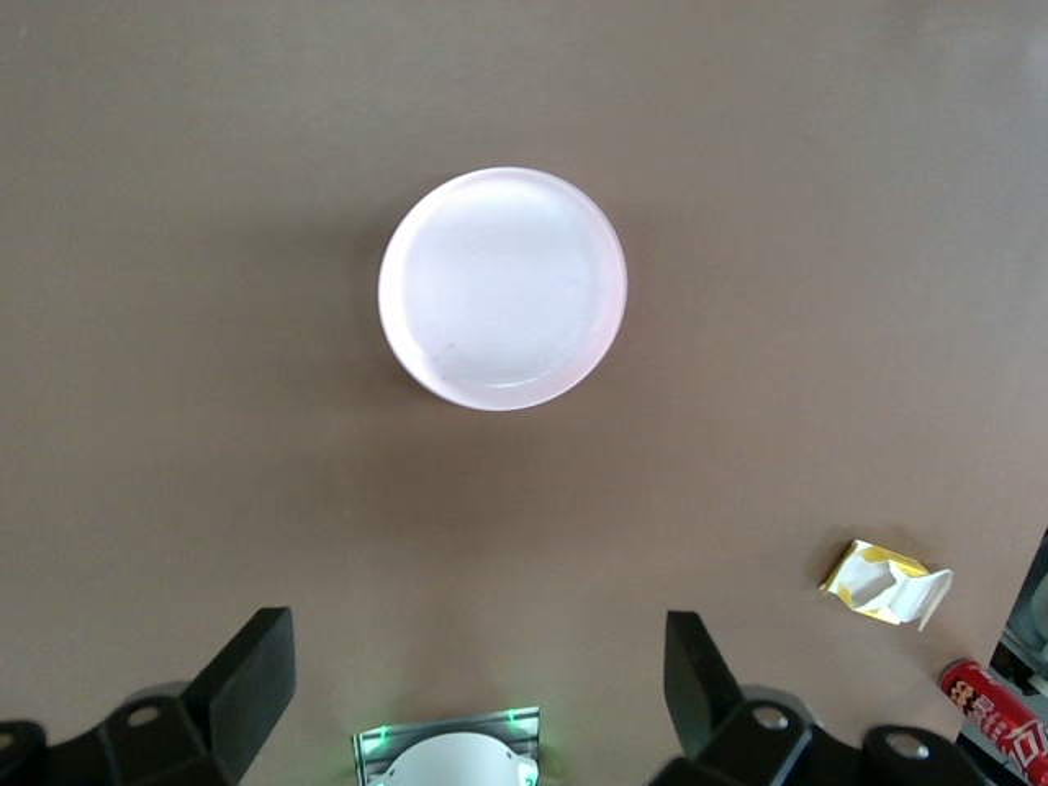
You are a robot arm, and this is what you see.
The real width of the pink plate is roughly 19 cm.
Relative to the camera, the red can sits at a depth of 71 cm.
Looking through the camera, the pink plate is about 49 cm away.
